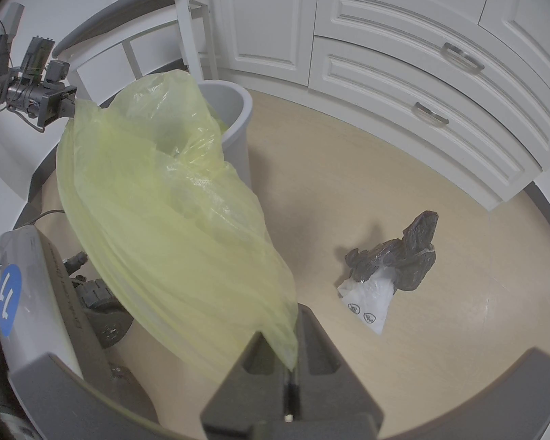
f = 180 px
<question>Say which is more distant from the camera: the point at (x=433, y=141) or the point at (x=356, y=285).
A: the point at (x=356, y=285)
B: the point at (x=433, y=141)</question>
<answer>B</answer>
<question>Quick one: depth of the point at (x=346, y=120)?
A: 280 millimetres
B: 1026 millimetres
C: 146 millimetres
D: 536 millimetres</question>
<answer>D</answer>
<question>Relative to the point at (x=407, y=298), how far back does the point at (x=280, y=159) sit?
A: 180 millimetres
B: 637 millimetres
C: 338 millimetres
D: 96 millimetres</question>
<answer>A</answer>
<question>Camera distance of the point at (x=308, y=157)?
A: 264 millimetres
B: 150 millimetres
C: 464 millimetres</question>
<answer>C</answer>
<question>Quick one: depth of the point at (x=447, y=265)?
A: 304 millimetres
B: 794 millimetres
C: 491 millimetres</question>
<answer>A</answer>
